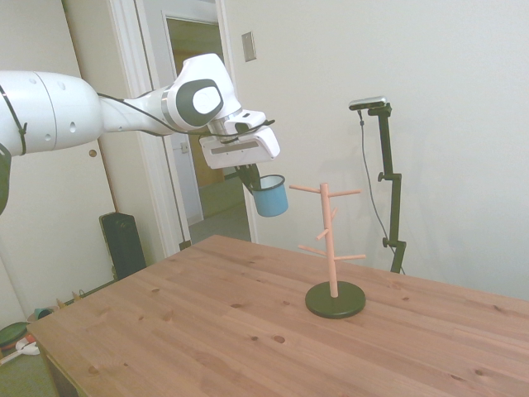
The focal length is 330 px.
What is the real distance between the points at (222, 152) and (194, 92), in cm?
19.6
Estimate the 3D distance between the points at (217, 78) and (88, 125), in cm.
28.8
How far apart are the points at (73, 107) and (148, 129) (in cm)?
23.7
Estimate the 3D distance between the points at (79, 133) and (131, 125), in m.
0.185
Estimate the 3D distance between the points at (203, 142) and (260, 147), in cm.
15.6
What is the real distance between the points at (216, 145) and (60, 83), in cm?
37.1
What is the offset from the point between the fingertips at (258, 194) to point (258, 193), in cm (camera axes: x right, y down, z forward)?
0.0, -0.4, -1.6
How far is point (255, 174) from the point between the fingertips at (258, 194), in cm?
6.1
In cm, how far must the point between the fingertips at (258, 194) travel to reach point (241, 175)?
6.7
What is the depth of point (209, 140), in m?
0.780
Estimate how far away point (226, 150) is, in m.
0.776
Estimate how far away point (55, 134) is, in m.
0.454
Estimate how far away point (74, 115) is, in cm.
45.3
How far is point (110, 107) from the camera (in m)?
0.608
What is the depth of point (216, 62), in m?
0.667
